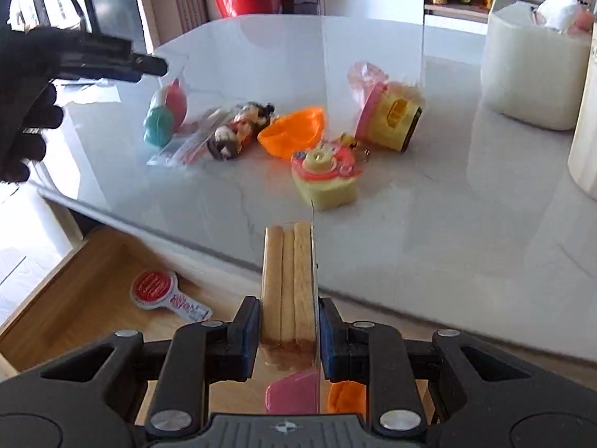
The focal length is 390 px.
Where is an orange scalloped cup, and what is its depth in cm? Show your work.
Position in the image: (296, 131)
Edge pixels: (265, 148), (324, 117)
Apparent size = sqrt((324 - 265)^2 + (148 - 117)^2) = 67 px
Actual size ≈ 6.4 cm
Distance = focal length * actual size / apparent size = 390 * 6.4 / 67 = 37.3 cm
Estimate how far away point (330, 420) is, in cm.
5.8
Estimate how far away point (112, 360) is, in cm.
7.4
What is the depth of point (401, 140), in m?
0.330
